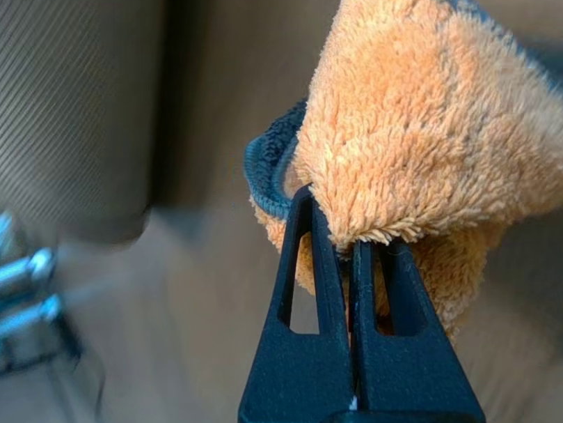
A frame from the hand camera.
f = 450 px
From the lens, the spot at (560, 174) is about 4 inches away.
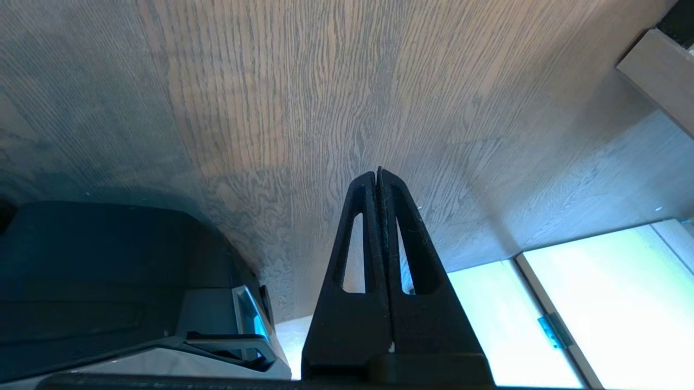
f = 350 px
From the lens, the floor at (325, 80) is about 15 inches away.
